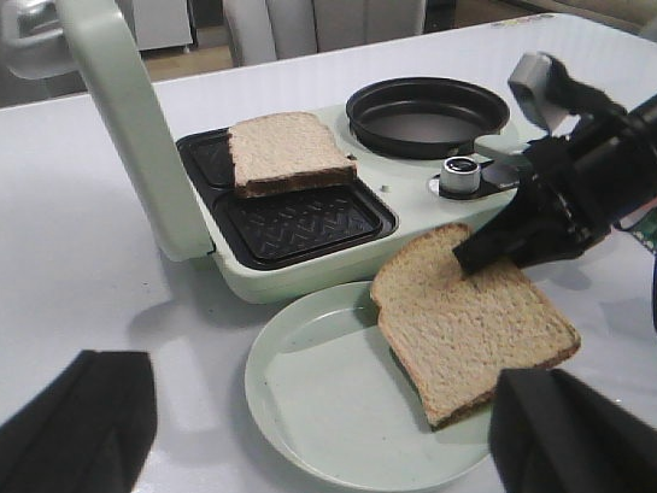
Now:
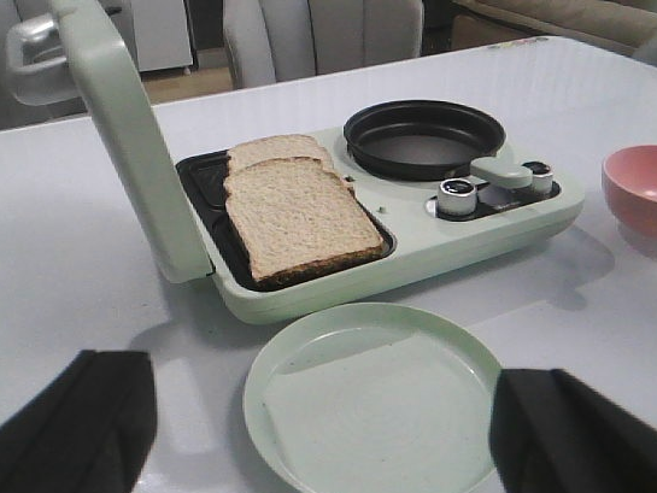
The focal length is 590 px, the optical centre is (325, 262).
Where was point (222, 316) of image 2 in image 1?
[223, 295]
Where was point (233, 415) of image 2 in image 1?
[234, 393]
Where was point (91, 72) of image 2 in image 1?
[88, 45]
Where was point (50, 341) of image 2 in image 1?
[50, 320]
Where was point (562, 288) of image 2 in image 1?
[565, 268]
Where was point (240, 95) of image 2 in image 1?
[240, 73]
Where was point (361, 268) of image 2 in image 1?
[361, 247]
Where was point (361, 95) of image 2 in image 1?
[363, 73]
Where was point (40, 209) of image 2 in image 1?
[39, 187]
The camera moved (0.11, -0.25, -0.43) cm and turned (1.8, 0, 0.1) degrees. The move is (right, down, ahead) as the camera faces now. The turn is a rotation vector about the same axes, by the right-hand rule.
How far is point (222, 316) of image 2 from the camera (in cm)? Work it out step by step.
Match in image 1: (223, 295)
Lens distortion: small
With the camera's turn undone = (223, 295) rotated by (-1.8, 0, -0.1) degrees = (223, 314)
Disparity in y = 314 − 316 = -2 px, too small to triangulate
Depth ≈ 50.2 cm
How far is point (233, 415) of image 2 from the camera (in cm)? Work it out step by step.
Match in image 1: (234, 393)
Lens distortion: small
With the camera's turn undone = (234, 393) rotated by (-1.8, 0, -0.1) degrees = (234, 413)
Disparity in y = 413 − 415 = -2 px, too small to triangulate
Depth ≈ 41.6 cm
